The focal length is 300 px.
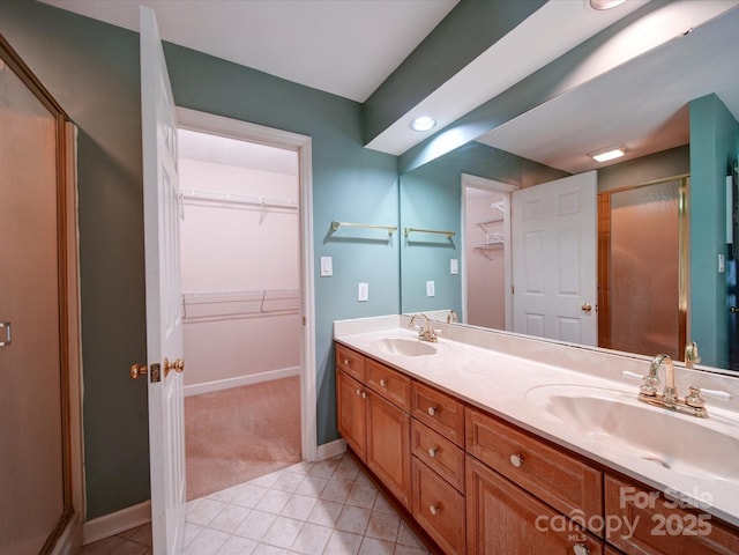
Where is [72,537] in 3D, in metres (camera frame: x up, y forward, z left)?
(-1.13, 1.29, 1.29)

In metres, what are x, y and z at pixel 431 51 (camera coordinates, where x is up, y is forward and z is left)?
(1.13, 1.49, -0.31)

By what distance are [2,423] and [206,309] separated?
2.30m

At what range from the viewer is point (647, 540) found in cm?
61

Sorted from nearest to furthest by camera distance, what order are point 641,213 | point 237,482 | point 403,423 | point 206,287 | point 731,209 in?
point 731,209
point 641,213
point 403,423
point 237,482
point 206,287

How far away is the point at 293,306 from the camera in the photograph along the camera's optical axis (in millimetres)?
3709

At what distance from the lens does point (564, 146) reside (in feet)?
4.27

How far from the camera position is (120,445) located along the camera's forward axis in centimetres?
148

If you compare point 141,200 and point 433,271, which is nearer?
point 141,200

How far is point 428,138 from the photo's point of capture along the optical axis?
198 cm

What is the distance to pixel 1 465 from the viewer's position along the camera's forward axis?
95cm

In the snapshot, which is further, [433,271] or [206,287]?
[206,287]

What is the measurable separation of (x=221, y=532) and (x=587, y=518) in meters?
1.56

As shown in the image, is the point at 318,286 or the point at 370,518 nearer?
the point at 370,518

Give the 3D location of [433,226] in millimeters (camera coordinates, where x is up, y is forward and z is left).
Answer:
(370, 2133, -461)

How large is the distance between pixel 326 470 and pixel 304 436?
246 millimetres

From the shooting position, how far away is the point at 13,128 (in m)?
1.05

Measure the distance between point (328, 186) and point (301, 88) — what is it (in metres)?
0.64

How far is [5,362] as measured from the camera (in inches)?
38.4

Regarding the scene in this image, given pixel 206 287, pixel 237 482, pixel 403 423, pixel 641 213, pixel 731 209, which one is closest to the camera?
pixel 731 209

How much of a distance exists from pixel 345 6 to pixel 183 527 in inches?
97.1

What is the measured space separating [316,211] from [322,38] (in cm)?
91

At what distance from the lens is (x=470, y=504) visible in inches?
39.8
